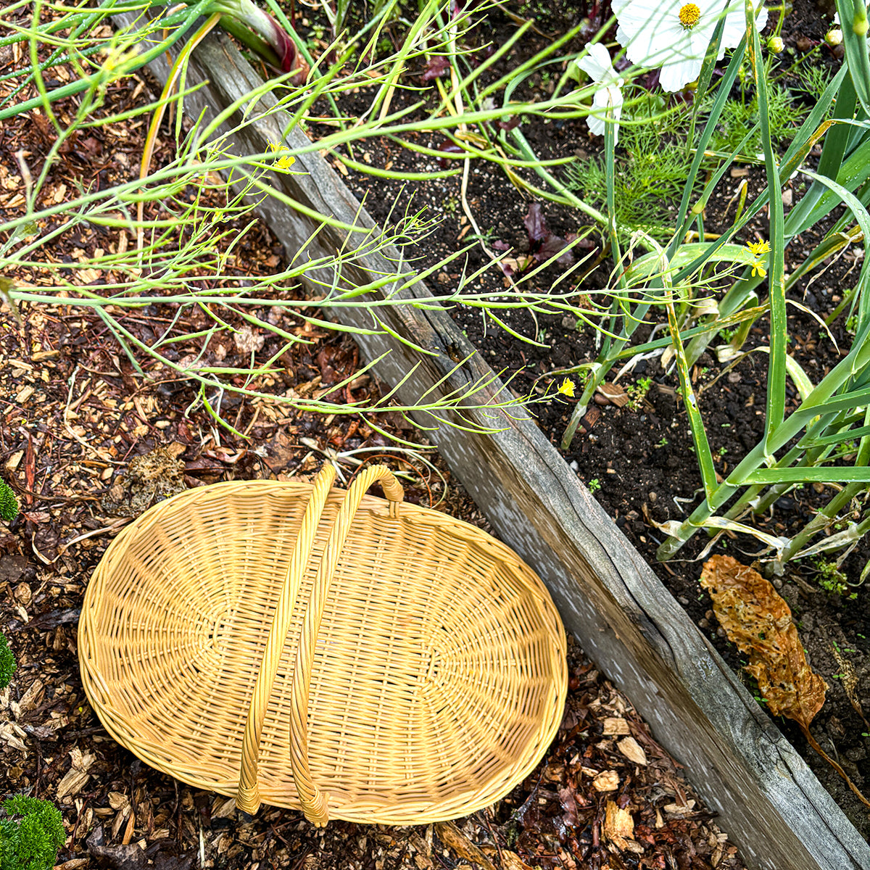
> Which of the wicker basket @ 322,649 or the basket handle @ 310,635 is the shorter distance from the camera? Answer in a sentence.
In the comparison between the wicker basket @ 322,649 and the basket handle @ 310,635, the closer to the camera is the basket handle.
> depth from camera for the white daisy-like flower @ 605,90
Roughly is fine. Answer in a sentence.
Looking through the camera, the white daisy-like flower @ 605,90 is about 34 in away.
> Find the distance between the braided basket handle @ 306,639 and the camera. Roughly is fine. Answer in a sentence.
Along the camera's viewing axis, the braided basket handle @ 306,639 is 34 in out.
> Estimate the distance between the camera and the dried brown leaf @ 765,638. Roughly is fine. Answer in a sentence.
The dried brown leaf @ 765,638 lies at roughly 37 in from the camera.
